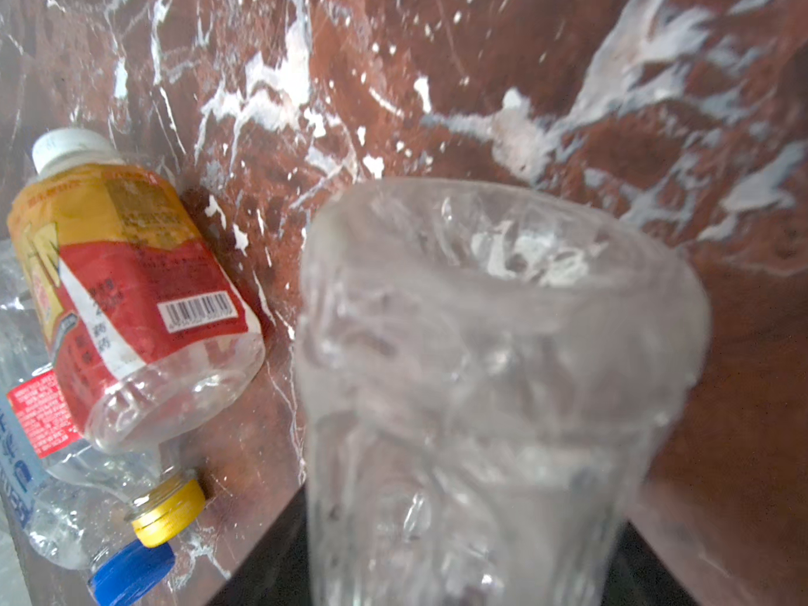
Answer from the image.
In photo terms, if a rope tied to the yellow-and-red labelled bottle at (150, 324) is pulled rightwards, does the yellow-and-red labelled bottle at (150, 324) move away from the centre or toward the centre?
toward the centre

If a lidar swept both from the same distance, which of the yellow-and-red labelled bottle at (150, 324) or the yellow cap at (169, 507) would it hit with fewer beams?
the yellow cap

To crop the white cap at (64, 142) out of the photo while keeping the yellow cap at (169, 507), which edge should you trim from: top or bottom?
top

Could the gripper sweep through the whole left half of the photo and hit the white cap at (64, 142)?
yes

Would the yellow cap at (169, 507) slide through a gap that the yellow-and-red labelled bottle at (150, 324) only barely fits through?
yes

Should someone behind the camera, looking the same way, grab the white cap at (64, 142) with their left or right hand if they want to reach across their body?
right

